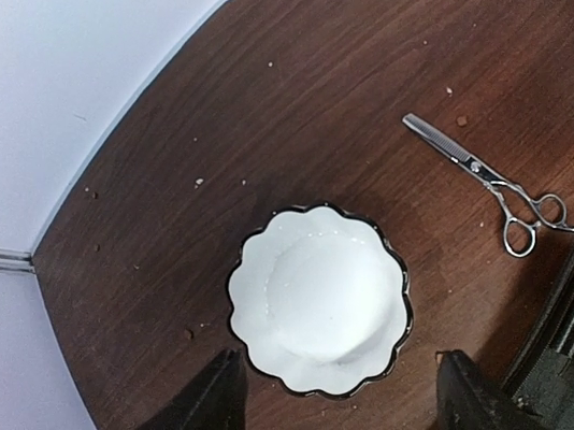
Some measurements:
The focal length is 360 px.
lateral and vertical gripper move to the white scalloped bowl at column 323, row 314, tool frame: 0.01 meters left and 0.12 meters down
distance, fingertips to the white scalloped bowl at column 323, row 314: 0.19 meters
